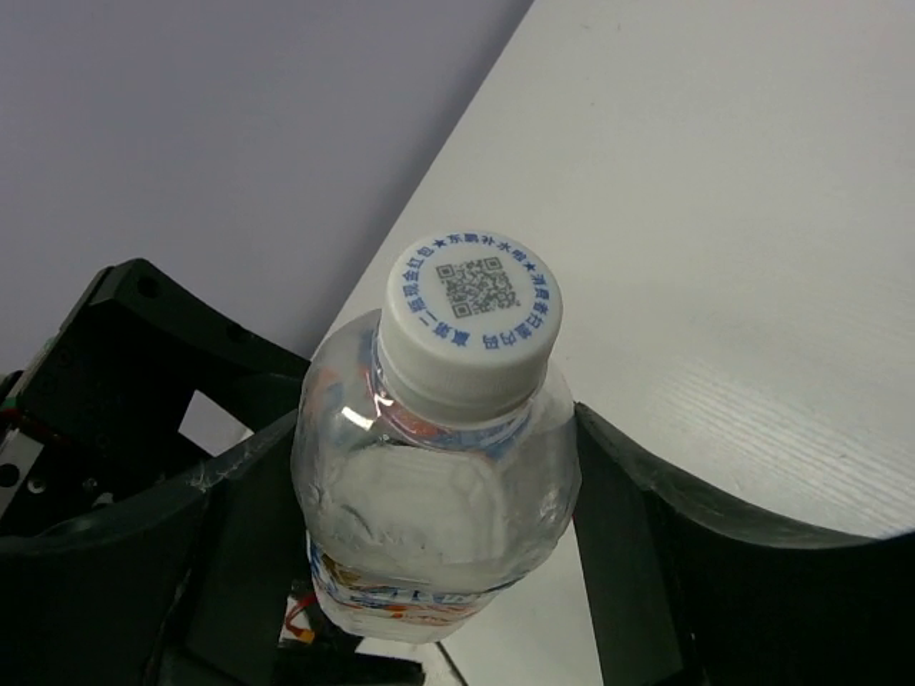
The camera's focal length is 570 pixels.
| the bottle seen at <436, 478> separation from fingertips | 3.7 centimeters |
